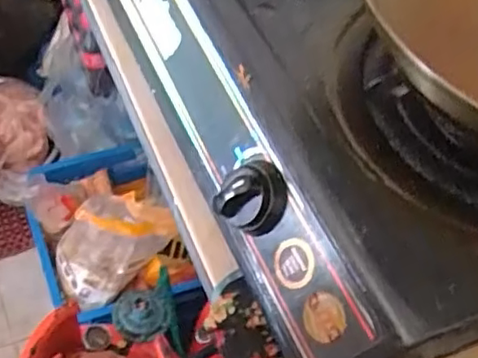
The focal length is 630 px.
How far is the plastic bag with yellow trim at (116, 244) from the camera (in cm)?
109.8
